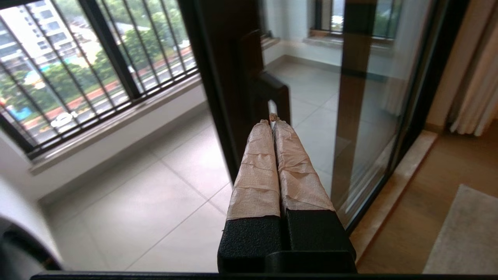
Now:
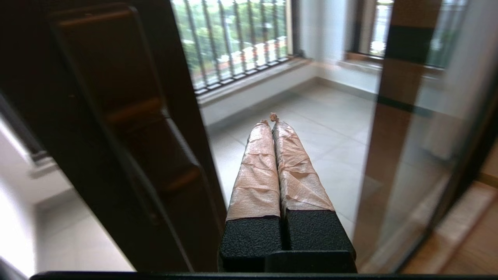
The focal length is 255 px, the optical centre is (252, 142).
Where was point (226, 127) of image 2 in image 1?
[208, 109]
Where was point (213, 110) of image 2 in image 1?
[194, 94]
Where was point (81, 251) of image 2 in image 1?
[95, 233]
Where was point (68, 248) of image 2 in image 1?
[81, 233]
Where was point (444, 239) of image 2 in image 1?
[400, 176]
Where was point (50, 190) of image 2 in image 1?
[52, 184]
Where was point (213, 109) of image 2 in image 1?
[194, 93]
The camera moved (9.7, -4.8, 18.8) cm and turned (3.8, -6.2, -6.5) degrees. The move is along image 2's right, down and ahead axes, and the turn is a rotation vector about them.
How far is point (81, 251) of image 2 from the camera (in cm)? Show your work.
Match in image 1: (95, 233)
Lens distortion: small
Without the rotation = (95, 233) rotated by (-3.8, 6.2, 6.5) degrees = (118, 230)
Parallax in x = 118 - 81 = 37 px
Pixels from centre = 118 - 252 = -134 px
Depth = (focal length × move right - pixels from centre × move ahead) / parallax = (255 × 9.7 - (-134) × 18.8) / 37 = (2473.5 - (-2519.2)) / 37 = 4992.7 / 37 = 134.9 cm
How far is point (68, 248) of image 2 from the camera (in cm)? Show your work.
Match in image 1: (81, 233)
Lens distortion: small
Without the rotation = (81, 233) rotated by (-3.8, 6.2, 6.5) degrees = (106, 228)
Parallax in x = 106 - 68 = 38 px
Pixels from centre = 106 - 252 = -146 px
Depth = (focal length × move right - pixels from centre × move ahead) / parallax = (255 × 9.7 - (-146) × 18.8) / 38 = (2473.5 - (-2744.8)) / 38 = 5218.3 / 38 = 137.3 cm
